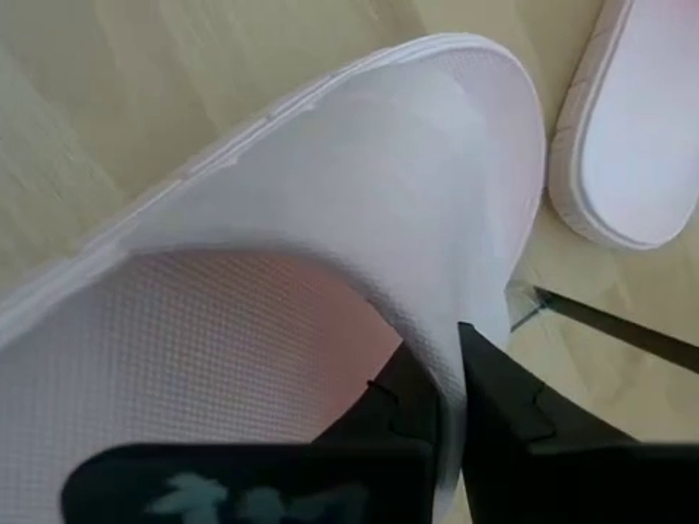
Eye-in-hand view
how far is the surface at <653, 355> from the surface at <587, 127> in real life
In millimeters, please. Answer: roughly 149 millimeters
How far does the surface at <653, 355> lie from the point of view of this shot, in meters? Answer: roughly 0.256 meters
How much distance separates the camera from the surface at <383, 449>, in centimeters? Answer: roughly 3.5 centimeters
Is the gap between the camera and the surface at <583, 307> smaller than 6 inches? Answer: no
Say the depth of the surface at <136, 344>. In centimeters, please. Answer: roughly 13.7 centimeters
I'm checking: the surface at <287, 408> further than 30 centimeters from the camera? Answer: no
